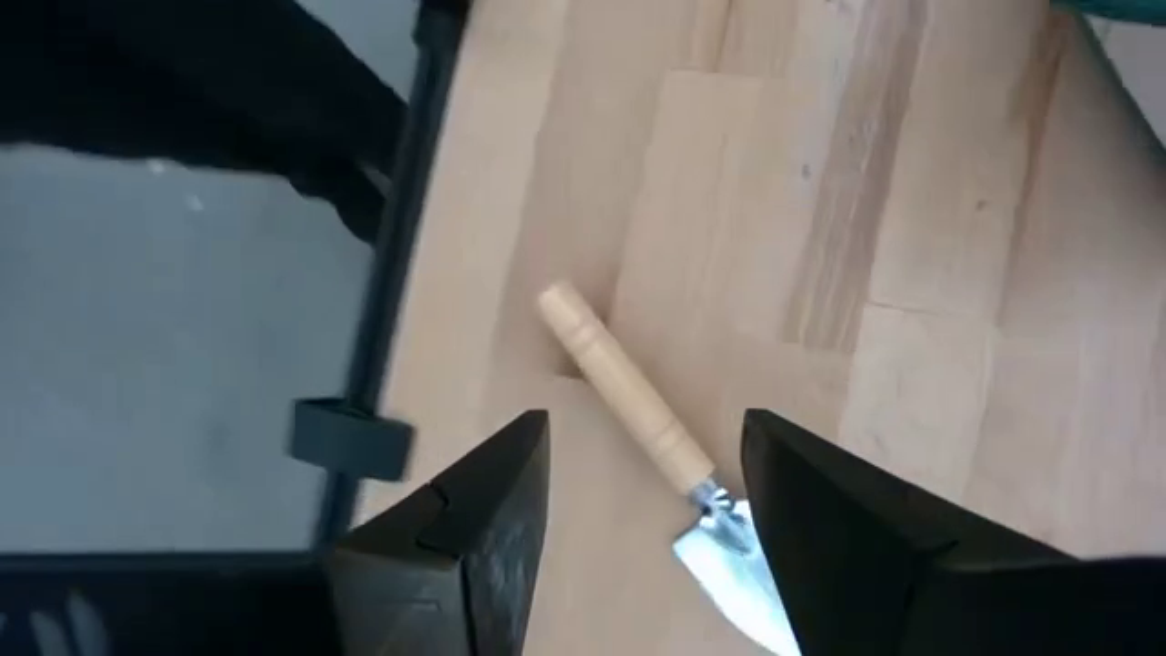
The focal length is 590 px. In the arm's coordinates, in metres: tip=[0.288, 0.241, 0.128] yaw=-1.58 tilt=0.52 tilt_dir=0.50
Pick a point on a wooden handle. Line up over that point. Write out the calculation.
Wooden handle: pixel (645, 416)
Where the gripper would land: (699, 406)
Error right in the image ~ -0.019 m
Error up in the image ~ -0.003 m
Image right, in the arm's axes = (cos(yaw), sin(yaw)) = (cos(-1.58), sin(-1.58)) = (-0.009, -1.000)
Image up, in the arm's axes = (-sin(yaw), cos(yaw)) = (1.000, -0.009)
Move = error right * image right + error up * image up = -0.019 * (-0.009, -1.000) + (-0.003) * (1.000, -0.009) = (-0.003, 0.019) m
Target = tip + move = (0.288, 0.241) + (-0.003, 0.019) = (0.285, 0.260) m
Distance to move = sqrt((-0.003)**2 + 0.019**2) = 0.019 m
Lined up to begin with (within 0.02 m)? 0.019 < 0.02, so yes
